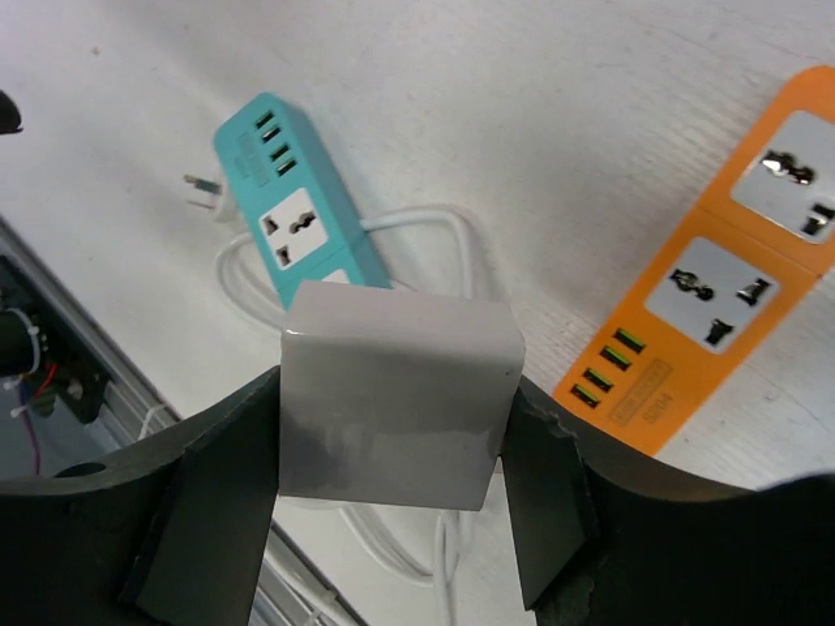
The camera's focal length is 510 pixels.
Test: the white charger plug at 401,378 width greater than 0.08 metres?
No

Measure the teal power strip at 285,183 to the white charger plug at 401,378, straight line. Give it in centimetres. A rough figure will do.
19 centimetres

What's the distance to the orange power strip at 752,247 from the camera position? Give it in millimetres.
181 millimetres

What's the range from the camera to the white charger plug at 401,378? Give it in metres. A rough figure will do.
0.12 metres

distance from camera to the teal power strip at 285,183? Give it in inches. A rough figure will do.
11 inches

